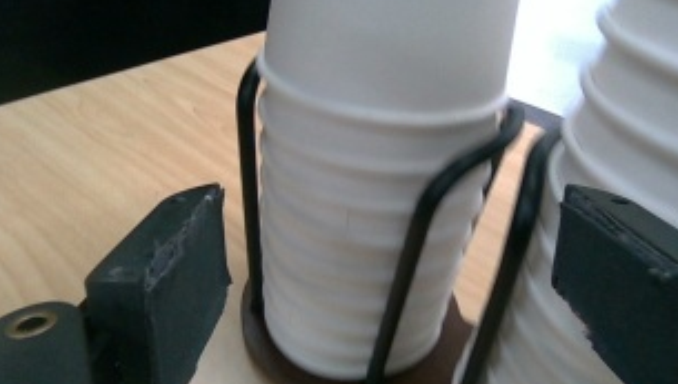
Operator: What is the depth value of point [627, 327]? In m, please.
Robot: 0.074
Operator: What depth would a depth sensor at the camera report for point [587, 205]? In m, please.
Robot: 0.085
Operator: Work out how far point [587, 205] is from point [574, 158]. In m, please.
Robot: 0.038
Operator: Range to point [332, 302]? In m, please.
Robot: 0.180
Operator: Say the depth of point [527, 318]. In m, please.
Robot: 0.141
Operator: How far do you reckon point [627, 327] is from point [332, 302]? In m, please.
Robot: 0.117
